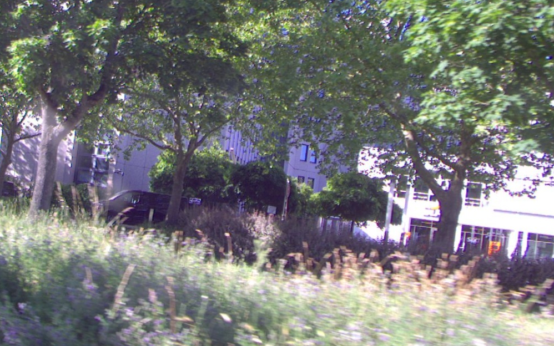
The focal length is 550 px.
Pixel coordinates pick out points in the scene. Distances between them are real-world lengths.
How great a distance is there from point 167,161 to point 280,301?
108 feet

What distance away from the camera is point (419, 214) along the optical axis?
44.6 meters

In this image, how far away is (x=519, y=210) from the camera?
43.7 metres

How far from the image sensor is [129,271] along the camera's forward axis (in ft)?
13.9

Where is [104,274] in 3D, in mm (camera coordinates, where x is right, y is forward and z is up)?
(-1471, 4479, -832)

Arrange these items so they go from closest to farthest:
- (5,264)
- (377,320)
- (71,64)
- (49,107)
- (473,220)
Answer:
1. (5,264)
2. (377,320)
3. (71,64)
4. (49,107)
5. (473,220)

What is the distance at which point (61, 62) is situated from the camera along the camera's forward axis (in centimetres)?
1228

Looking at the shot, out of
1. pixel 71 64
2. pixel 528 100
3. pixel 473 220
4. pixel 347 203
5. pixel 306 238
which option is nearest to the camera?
pixel 528 100

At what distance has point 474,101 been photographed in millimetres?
11156

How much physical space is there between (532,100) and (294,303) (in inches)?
248

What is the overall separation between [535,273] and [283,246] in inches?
270

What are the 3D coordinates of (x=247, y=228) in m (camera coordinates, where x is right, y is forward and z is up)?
(-0.96, 17.45, -1.71)

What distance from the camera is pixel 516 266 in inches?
645

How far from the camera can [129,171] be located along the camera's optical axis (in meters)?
43.1

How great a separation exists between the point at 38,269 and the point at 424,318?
3321 mm

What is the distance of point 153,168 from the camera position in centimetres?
3860

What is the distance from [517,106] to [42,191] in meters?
10.9

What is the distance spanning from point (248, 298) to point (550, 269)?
1337 cm

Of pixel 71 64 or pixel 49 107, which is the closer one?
pixel 71 64

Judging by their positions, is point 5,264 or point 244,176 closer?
point 5,264

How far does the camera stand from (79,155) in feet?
139

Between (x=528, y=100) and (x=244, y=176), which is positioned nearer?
(x=528, y=100)

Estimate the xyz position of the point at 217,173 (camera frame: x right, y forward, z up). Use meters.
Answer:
(-4.04, 36.44, -0.05)
